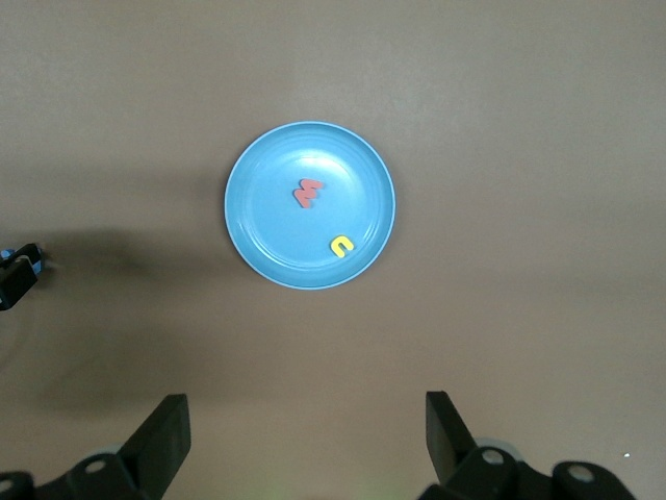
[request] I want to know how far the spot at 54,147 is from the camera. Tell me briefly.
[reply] Maybe 445 mm.
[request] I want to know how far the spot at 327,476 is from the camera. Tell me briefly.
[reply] Maybe 610 mm.
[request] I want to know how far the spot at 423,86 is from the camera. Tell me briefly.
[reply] Maybe 466 mm.
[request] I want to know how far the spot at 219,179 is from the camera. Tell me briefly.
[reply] Maybe 472 mm.
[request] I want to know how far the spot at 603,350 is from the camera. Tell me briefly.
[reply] Maybe 592 mm.
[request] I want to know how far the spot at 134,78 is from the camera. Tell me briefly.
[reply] Maybe 434 mm.
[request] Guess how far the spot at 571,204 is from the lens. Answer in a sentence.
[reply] Its depth is about 523 mm.
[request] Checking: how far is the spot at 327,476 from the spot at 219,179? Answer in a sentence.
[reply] The distance is about 466 mm.
